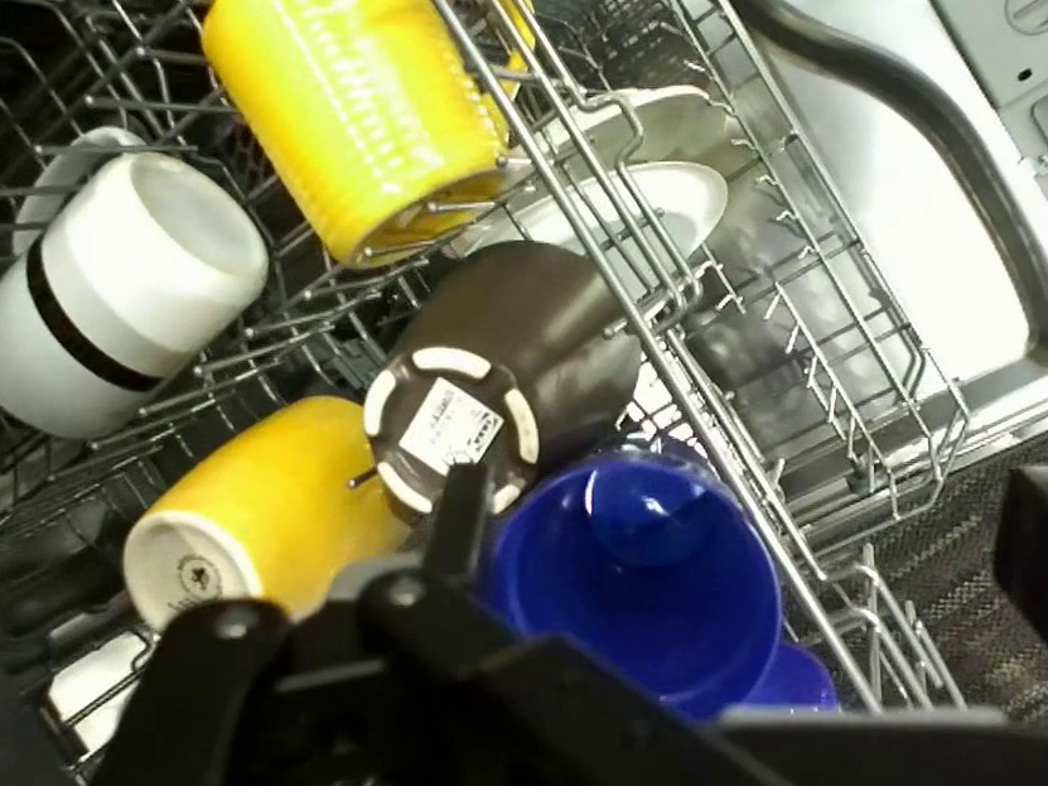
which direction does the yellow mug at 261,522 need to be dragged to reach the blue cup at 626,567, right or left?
right
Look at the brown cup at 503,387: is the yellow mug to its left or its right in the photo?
left
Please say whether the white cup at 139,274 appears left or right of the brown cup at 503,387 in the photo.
left
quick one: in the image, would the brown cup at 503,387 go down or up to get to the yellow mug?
down
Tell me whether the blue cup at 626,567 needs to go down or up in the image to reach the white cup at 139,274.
up
